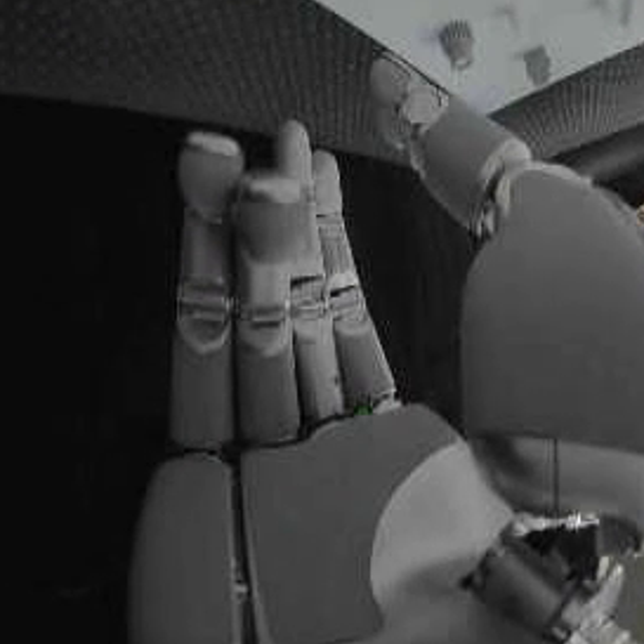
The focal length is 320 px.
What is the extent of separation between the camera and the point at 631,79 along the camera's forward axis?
0.198 m

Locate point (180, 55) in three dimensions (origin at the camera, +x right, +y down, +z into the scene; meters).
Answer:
(-0.090, -0.114, 0.150)

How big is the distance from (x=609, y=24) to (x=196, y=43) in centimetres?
29.7

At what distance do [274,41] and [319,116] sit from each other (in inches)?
3.92

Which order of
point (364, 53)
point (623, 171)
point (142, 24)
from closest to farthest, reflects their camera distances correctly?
point (142, 24) < point (364, 53) < point (623, 171)

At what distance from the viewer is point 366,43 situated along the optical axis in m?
0.164

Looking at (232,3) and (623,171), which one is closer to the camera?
(232,3)

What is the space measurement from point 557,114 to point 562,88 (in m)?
0.090

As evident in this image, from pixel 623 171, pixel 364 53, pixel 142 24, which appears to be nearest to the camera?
pixel 142 24

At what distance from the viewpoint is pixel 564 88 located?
0.752 ft

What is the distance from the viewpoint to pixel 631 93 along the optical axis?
23.3cm

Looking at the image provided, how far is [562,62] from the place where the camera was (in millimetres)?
179

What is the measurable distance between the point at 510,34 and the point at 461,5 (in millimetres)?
56

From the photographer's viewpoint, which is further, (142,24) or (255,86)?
(255,86)

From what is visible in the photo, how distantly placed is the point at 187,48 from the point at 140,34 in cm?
2.9

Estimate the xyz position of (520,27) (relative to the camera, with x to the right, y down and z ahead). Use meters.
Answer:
(0.127, -0.155, 0.140)

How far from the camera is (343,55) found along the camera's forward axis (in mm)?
174

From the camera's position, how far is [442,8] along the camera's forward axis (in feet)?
0.427

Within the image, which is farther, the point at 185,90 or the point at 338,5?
the point at 185,90

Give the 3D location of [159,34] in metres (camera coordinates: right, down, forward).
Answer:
(-0.095, -0.112, 0.131)

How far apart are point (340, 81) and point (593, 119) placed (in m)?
0.431

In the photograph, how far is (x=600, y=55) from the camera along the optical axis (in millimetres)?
162

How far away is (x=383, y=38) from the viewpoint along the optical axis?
6.11 inches
